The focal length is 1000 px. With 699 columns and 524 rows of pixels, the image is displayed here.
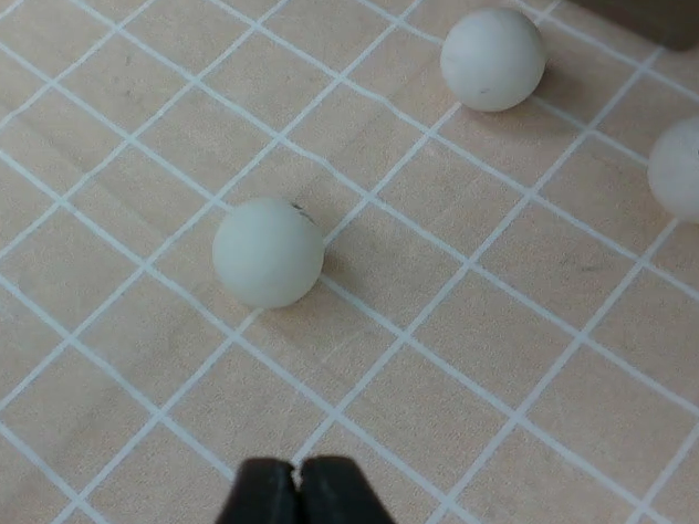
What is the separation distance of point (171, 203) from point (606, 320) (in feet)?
0.557

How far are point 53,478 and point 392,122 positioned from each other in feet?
0.634

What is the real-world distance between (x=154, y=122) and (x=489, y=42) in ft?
0.458

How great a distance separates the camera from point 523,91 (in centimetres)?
39.4

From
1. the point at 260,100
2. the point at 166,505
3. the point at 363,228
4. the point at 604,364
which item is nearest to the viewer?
the point at 166,505

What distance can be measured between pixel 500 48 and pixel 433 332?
0.112 m

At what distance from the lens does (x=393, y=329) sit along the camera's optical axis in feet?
1.203

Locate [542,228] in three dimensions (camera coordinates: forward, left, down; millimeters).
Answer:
(388, -73, -13)

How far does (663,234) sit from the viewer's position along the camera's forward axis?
0.386 m

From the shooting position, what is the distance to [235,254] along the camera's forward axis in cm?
34.7

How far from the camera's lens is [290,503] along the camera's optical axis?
0.101 metres

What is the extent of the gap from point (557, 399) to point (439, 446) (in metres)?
0.044

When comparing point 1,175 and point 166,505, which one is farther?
point 1,175

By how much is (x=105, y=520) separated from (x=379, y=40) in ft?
0.757

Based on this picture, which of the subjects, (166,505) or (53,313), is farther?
(53,313)

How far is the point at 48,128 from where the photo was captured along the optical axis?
0.414 metres

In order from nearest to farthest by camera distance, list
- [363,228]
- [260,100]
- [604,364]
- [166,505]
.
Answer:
1. [166,505]
2. [604,364]
3. [363,228]
4. [260,100]

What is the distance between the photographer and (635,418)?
1.145 ft

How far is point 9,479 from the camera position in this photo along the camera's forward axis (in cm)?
33.8

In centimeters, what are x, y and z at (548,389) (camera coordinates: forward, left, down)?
(35.4, -6.8, 4.4)

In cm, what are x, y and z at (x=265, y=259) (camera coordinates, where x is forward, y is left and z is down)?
(34.4, 2.9, -0.1)

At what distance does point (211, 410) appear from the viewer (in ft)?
1.152

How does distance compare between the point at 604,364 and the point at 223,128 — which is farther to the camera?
the point at 223,128
